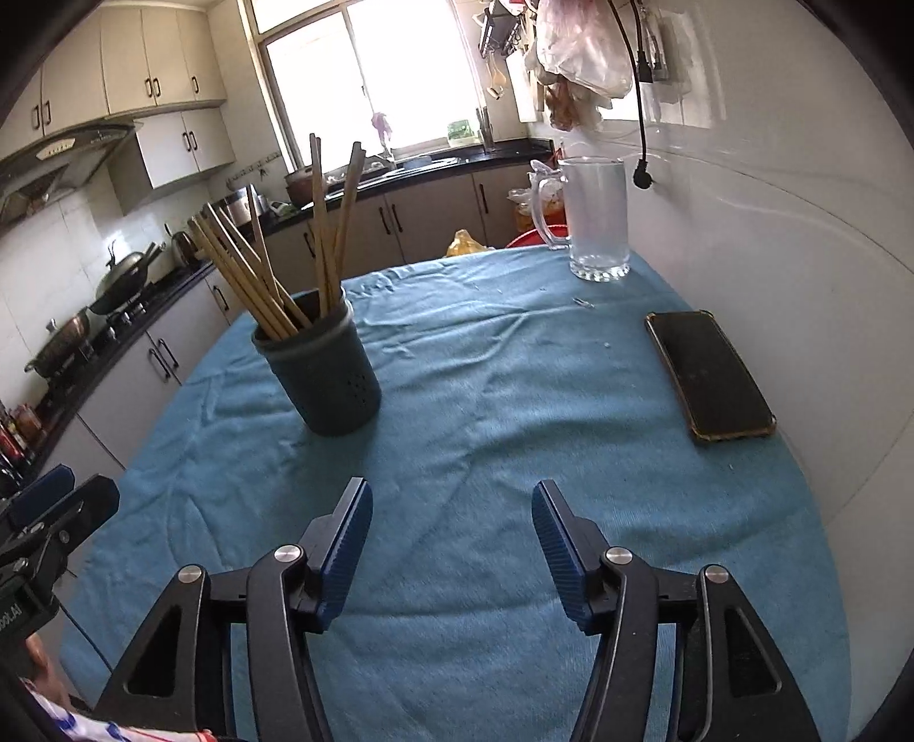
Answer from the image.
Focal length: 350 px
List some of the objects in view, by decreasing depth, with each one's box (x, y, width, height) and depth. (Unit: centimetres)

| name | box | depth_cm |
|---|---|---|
| yellow plastic bag | [445, 229, 46, 28] | 79.5 |
| black power plug | [632, 159, 21, 30] | 47.1 |
| clear glass mug | [530, 156, 100, 125] | 32.4 |
| blue tablecloth | [71, 248, 778, 494] | 29.9 |
| wooden chopstick | [204, 204, 94, 132] | 25.0 |
| dark gray utensil holder | [252, 291, 130, 145] | 24.4 |
| wooden chopstick | [310, 133, 31, 183] | 24.2 |
| wooden chopstick | [334, 142, 32, 134] | 22.2 |
| wooden chopstick | [189, 215, 94, 126] | 21.9 |
| black smartphone | [645, 310, 131, 132] | 21.0 |

